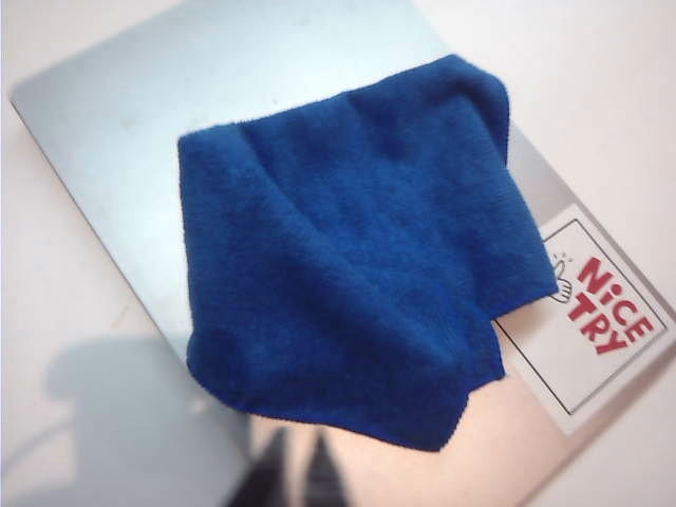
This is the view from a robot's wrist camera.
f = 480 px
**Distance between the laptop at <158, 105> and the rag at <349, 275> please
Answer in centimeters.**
Somewhere around 15.6 centimeters.

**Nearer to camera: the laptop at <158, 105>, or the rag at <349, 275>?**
The rag, it seems.

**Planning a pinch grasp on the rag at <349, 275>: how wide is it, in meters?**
Just about 0.171 meters.

